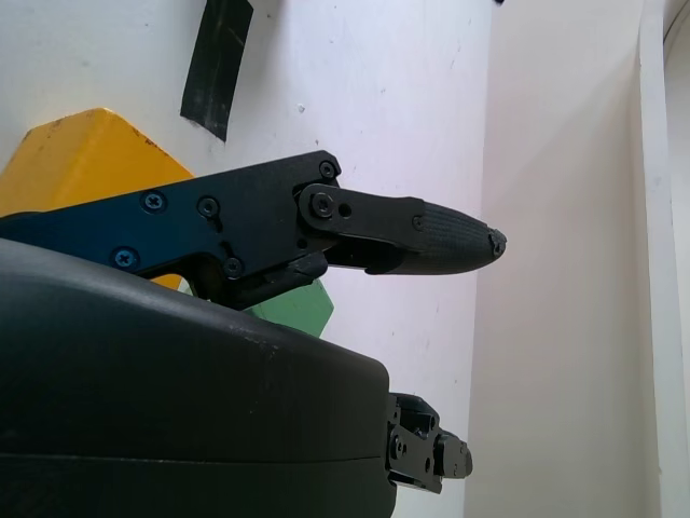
Please give distance of the spot at pixel (224, 349) from the spot at pixel (539, 300). Give it in centimetres. Leave out the unit.
82.5
what's the real distance the spot at pixel (257, 479) to the spot at pixel (21, 380)
Give it in centimetres. Leave out the unit.
3.6
From the spot at pixel (552, 413), how far is the spot at pixel (488, 133) in centimetres? Leave out the unit.
56.5
Which is nearest the camera out of the spot at pixel (488, 133) and the spot at pixel (151, 183)?
spot at pixel (151, 183)
